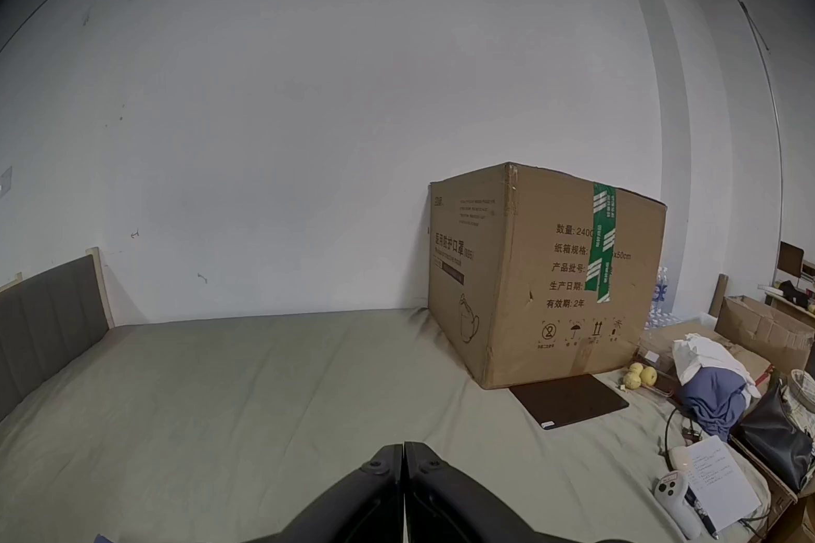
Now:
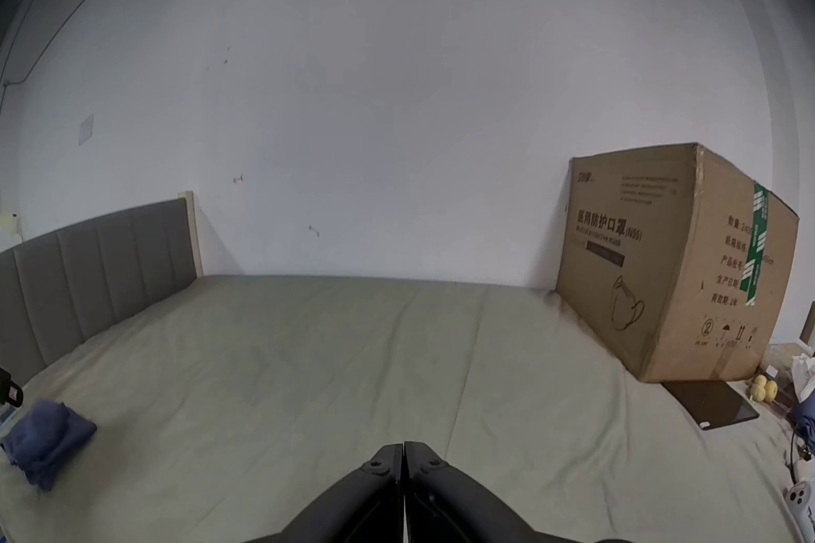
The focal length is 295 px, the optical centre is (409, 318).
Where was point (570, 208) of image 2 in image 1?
[431, 230]
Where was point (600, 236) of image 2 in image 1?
[449, 257]
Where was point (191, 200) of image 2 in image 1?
[97, 256]
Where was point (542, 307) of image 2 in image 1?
[405, 327]
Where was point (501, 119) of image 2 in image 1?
[359, 156]
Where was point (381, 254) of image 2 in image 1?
[262, 294]
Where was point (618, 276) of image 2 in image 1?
[461, 294]
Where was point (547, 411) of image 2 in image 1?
[372, 427]
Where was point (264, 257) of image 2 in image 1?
[164, 305]
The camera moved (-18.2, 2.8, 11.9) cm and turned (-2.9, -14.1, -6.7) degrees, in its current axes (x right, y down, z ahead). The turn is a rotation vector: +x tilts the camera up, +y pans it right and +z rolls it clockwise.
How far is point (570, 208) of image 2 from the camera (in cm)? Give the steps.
Match in image 1: (431, 230)
Lens distortion: too large to triangulate
Estimated depth ≈ 89.8 cm
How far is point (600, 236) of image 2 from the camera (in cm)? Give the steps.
Match in image 1: (449, 257)
Lens distortion: too large to triangulate
Estimated depth ≈ 70.9 cm
